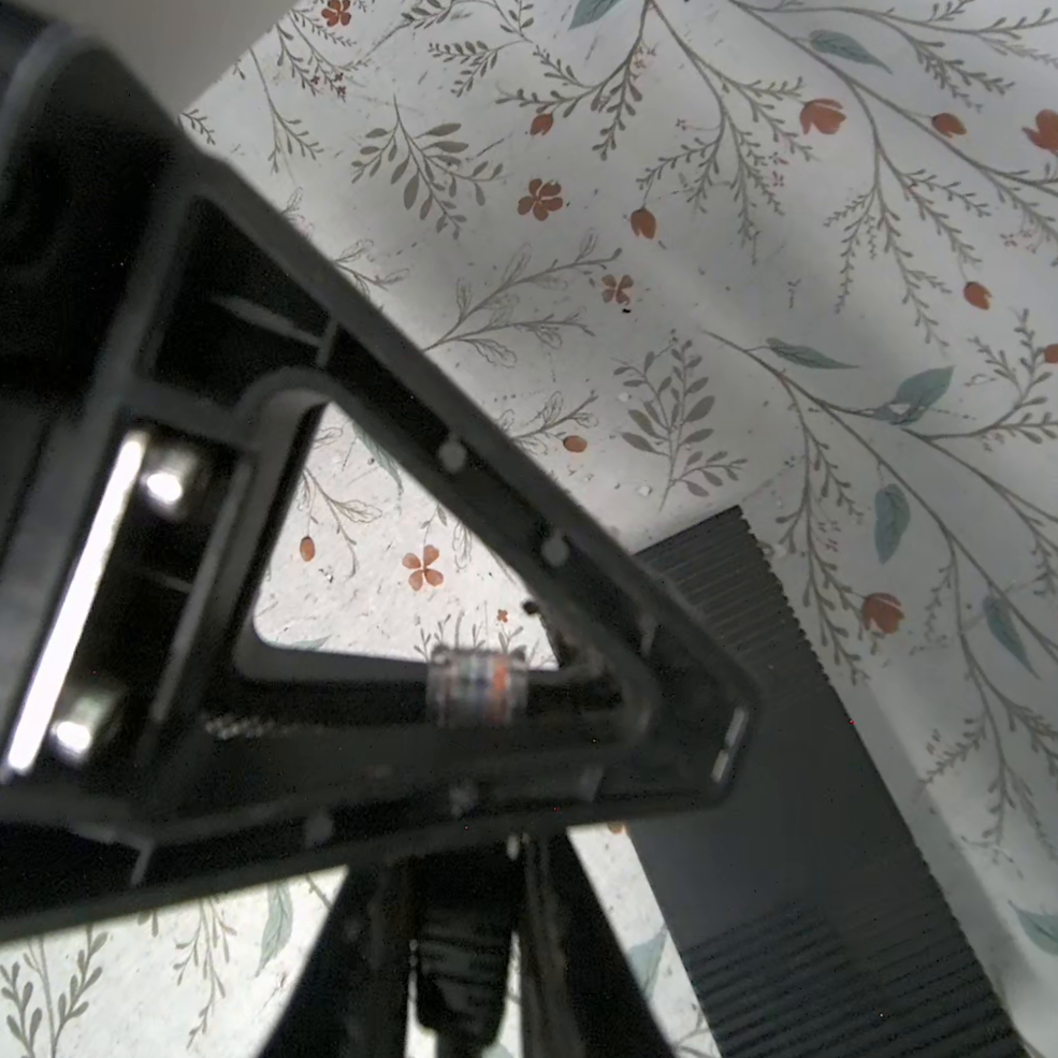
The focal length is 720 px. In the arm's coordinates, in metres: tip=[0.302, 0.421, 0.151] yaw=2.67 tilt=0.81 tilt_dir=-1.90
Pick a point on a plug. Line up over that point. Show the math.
Plug: at (478, 687)
Spot straight below the gripper: (527, 763)
Gap right in the picture ~ 0.004 m
Gap up in the picture ~ 0.018 m
Picture right, in the arm's axes = (cos(yaw), sin(yaw)) = (cos(2.67), sin(2.67)) = (-0.891, 0.454)
Picture up, in the arm's axes = (-sin(yaw), cos(yaw)) = (-0.454, -0.891)
Move = gap right * picture right + gap up * picture up = 0.004 * (-0.891, 0.454) + 0.018 * (-0.454, -0.891) = (-0.012, -0.014) m
New position = tip + move = (0.302, 0.421) + (-0.012, -0.014) = (0.290, 0.407) m
Distance to move = sqrt((-0.012)**2 + (-0.014)**2) = 0.018 m
Lined up to begin with (within 0.02 m)? 0.018 < 0.02, so yes
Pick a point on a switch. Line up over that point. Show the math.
Switch: at (811, 865)
Spot straight below the gripper: (527, 763)
Gap right in the picture ~ 0.073 m
Gap up in the picture ~ -0.021 m
Picture right, in the arm's axes = (cos(yaw), sin(yaw)) = (cos(2.67), sin(2.67)) = (-0.891, 0.454)
Picture up, in the arm's axes = (-sin(yaw), cos(yaw)) = (-0.454, -0.891)
Move = gap right * picture right + gap up * picture up = 0.073 * (-0.891, 0.454) + (-0.021) * (-0.454, -0.891) = (-0.056, 0.052) m
New position = tip + move = (0.302, 0.421) + (-0.056, 0.052) = (0.246, 0.473) m
Distance to move = sqrt((-0.056)**2 + 0.052**2) = 0.076 m
Lined up to begin with (within 0.02 m)? 0.076 >= 0.02, so no
